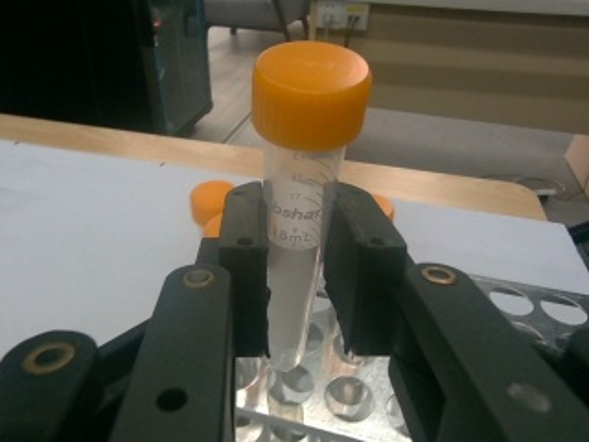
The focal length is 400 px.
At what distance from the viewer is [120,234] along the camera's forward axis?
0.338m

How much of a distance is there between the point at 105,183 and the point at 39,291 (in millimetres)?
150

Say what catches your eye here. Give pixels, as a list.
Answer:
- clear tube (300, 221)

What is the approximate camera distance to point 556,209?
1.615 metres

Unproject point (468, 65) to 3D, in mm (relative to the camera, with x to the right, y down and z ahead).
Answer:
(566, -509, 1345)

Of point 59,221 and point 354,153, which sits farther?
point 354,153

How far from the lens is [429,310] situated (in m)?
0.064

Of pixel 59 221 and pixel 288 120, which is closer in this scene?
pixel 288 120

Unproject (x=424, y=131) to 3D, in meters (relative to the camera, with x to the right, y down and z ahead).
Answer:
(0.673, -0.467, 2.141)

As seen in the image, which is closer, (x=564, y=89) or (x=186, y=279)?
(x=186, y=279)

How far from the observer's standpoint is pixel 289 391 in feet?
0.510

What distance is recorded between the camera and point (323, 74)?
66 millimetres

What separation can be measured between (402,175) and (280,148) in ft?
1.382

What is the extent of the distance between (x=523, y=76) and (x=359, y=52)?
0.525 m

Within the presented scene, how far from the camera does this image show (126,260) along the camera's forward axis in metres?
0.313

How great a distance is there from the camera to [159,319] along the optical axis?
0.060 metres

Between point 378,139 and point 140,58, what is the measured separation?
1.185 m

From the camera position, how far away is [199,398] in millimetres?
48
